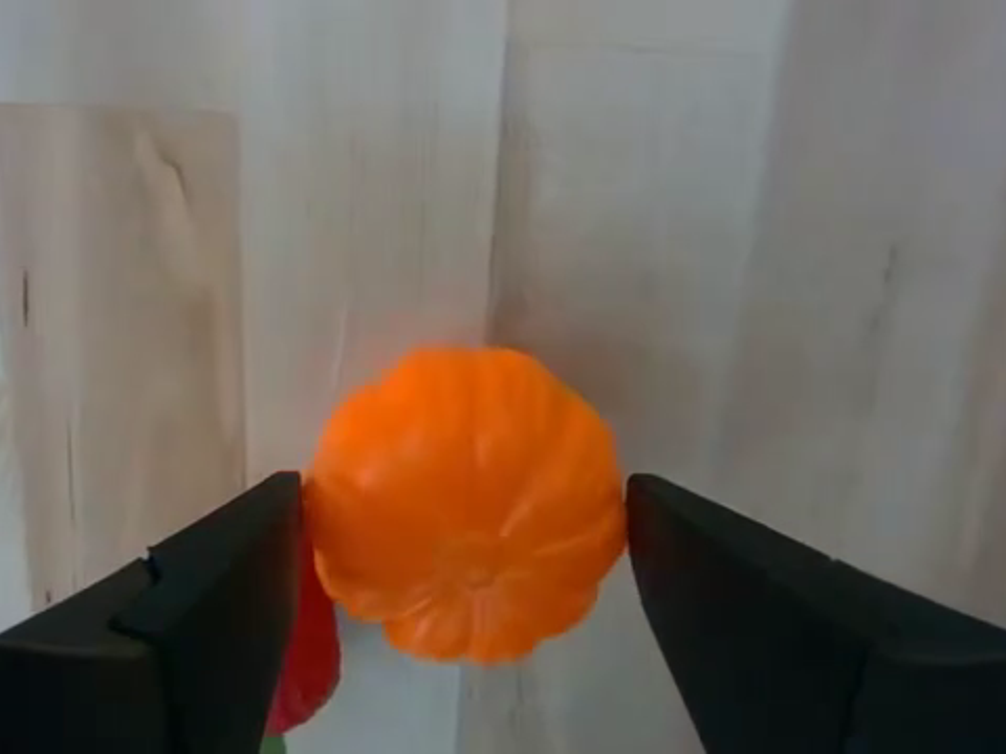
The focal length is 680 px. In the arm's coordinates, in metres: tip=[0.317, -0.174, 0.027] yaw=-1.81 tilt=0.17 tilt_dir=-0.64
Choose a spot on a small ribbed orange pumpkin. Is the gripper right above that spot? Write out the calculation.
Small ribbed orange pumpkin: at (462, 503)
Where the gripper would land: (466, 502)
Offset right in the picture ≈ -0.003 m
Offset up in the picture ≈ 0.003 m
Picture right, in the arm's axes = (cos(yaw), sin(yaw)) = (cos(-1.81), sin(-1.81)) = (-0.237, -0.972)
Picture up, in the arm's axes = (-sin(yaw), cos(yaw)) = (0.972, -0.237)
Move = offset right × picture right + offset up × picture up = -0.003 × (-0.237, -0.972) + 0.003 × (0.972, -0.237) = (0.004, 0.002) m
Target = tip + move = (0.317, -0.174) + (0.004, 0.002) = (0.321, -0.172) m
Length of the move = √(0.004² + 0.002²) = 0.004 m
Lined up (within 0.02 m)? 0.004 < 0.02, so yes
